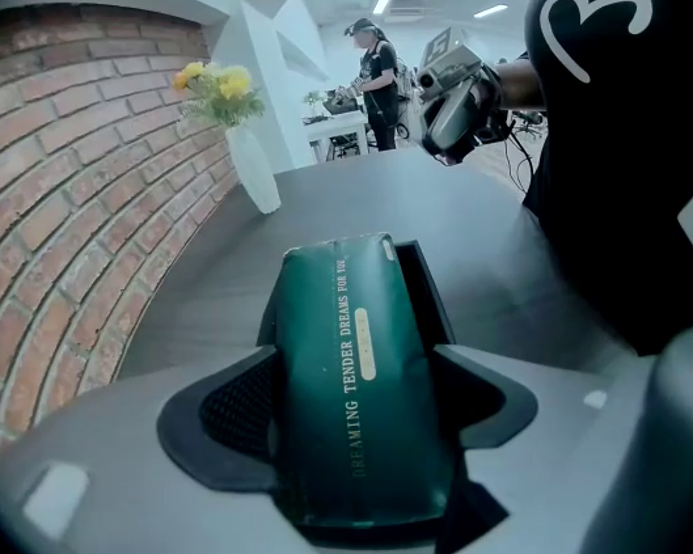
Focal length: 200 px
Prompt: Report the depth value at the spot at [396, 227]. (in cm)
Response: The distance between the lens and the spot at [396, 227] is 32.5 centimetres.

Prompt: Along the viewing direction, how far away is the spot at [477, 216]? (in cm)
Response: The camera is separated from the spot at [477, 216] by 30.5 centimetres.

Prompt: Find any container and give the pixel.
Response: [426, 291]

Prompt: Find a packet and give the pixel.
Response: [356, 369]

